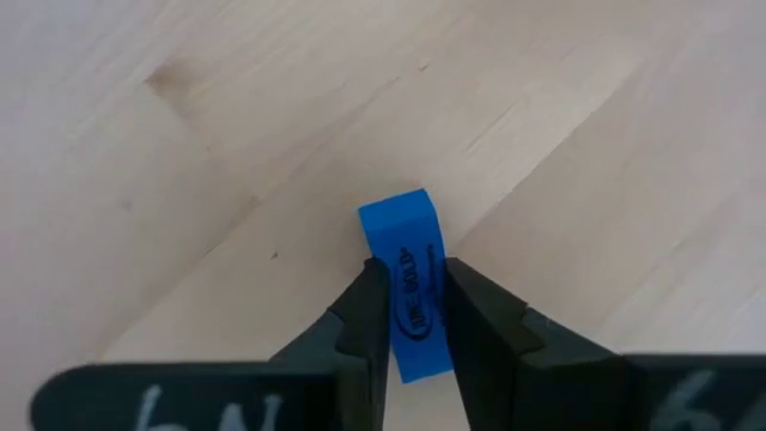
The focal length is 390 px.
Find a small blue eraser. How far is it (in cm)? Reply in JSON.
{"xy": [401, 228], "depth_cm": 9.4}
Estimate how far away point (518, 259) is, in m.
0.105
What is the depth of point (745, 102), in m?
0.106
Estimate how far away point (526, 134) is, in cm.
10.4
